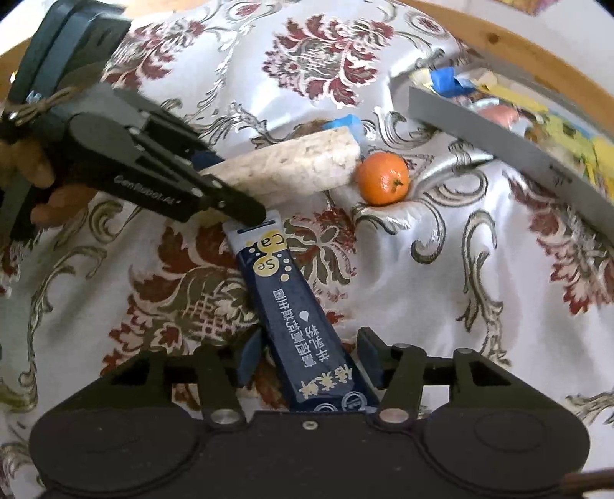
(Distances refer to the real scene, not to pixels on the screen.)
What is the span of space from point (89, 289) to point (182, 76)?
0.284 metres

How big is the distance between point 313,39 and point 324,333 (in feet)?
1.160

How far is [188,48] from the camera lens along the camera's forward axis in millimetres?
285

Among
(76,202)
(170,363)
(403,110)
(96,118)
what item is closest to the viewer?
(170,363)

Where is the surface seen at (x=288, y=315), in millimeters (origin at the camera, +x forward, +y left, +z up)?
(151, 12, -27)

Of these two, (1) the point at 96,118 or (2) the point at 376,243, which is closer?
(1) the point at 96,118

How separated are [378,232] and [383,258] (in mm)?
18

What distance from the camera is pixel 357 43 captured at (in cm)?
27.5

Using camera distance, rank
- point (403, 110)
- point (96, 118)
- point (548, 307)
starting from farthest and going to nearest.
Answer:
point (403, 110), point (548, 307), point (96, 118)

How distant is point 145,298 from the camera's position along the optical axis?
6.41 inches

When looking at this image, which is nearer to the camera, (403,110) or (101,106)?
(101,106)

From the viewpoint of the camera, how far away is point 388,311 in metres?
0.170

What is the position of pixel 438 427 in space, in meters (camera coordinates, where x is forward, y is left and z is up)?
(0.049, -0.027, -0.035)

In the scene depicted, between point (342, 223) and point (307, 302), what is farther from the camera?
point (342, 223)

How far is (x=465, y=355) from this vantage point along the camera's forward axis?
0.267 feet

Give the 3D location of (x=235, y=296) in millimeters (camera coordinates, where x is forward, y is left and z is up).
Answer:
(177, 48, -20)

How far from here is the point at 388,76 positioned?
267 mm

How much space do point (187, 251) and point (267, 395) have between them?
11.9 cm

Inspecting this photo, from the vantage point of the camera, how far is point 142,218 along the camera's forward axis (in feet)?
0.639

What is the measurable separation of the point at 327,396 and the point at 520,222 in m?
0.181

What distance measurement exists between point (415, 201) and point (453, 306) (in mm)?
71

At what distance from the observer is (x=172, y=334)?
5.93 inches

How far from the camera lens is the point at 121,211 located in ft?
0.660
